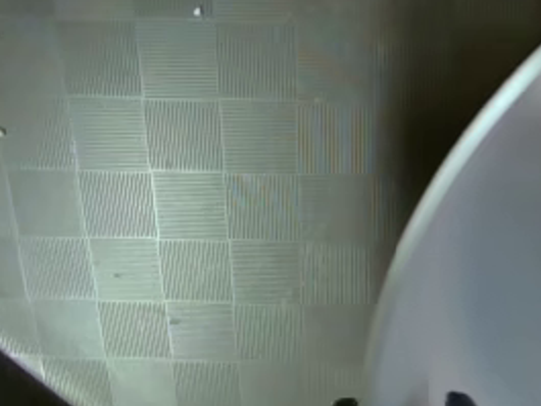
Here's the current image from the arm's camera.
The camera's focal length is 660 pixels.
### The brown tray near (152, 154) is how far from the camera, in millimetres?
~117 millimeters.

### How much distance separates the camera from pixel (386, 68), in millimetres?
~105 millimeters.

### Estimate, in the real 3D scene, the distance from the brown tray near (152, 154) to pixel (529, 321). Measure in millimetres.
~71 millimeters.

